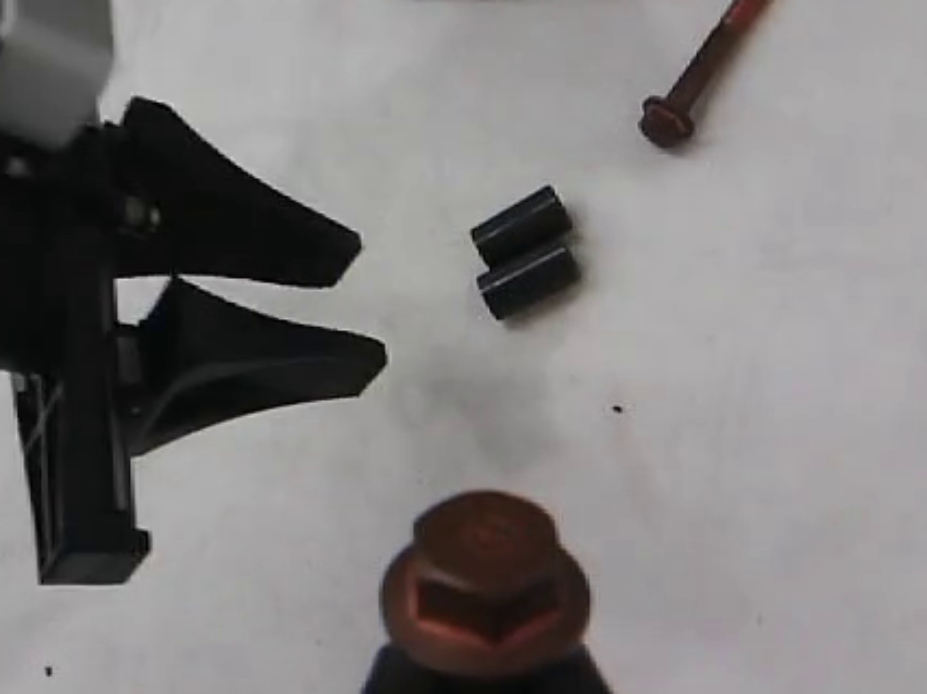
Prompt: The camera defines the axes x right, y down, z forward. What's the position of the rusty bolt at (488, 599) relative to it in mm?
Response: (1, 18, 90)

